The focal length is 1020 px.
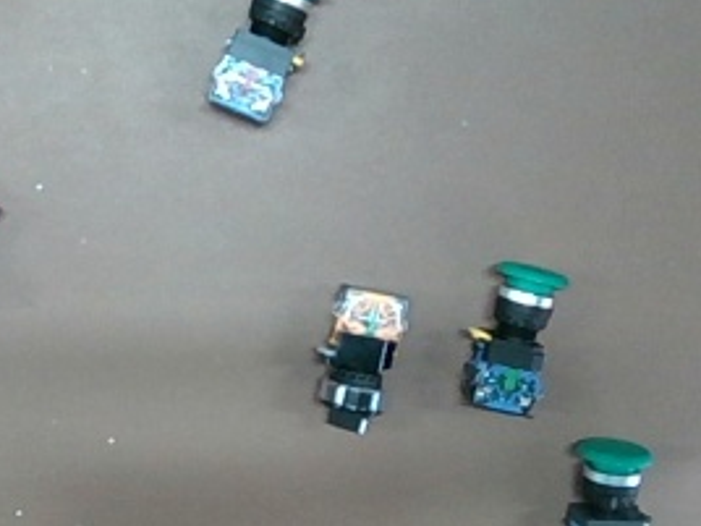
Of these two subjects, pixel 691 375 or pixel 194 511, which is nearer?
pixel 194 511

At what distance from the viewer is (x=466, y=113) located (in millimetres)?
558

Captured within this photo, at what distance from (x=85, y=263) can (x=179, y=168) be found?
0.071m

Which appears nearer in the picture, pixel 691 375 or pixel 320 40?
pixel 320 40

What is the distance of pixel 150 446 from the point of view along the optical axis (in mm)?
544

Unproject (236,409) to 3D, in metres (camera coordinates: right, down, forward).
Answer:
(-0.063, 0.080, 0.550)

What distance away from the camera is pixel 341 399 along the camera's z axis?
21.07 inches

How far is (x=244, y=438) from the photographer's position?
55.2 centimetres

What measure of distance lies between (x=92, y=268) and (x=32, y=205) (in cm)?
4.6

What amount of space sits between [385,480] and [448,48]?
9.24 inches

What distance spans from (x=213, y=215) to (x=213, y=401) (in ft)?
0.332

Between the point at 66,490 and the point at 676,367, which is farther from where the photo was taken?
the point at 676,367

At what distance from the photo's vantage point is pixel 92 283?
533 millimetres

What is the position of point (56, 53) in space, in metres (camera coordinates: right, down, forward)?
(-0.155, -0.110, 0.523)

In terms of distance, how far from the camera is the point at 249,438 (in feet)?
1.811

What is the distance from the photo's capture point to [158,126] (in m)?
0.533

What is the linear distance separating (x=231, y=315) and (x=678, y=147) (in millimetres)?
254

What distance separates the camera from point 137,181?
533 mm

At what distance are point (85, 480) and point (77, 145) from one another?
183 mm

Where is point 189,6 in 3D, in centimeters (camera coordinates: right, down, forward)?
(-8.5, -13.4, 53.2)

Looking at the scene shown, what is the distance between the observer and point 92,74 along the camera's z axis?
52.6 centimetres
